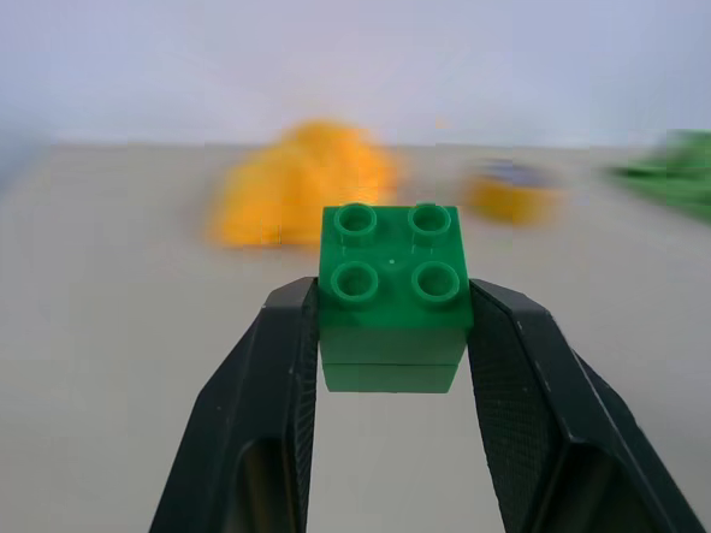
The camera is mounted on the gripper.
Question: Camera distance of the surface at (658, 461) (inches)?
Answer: Estimated at 2.4 in.

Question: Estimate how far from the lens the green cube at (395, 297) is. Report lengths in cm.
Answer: Roughly 9.5 cm from the viewpoint.

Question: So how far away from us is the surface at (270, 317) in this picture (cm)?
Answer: Maybe 7.6 cm.

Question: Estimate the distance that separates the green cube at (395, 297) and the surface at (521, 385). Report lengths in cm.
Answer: The distance is about 3.4 cm.

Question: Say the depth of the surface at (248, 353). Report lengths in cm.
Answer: 7.0 cm or so.

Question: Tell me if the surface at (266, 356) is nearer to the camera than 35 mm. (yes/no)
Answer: No.

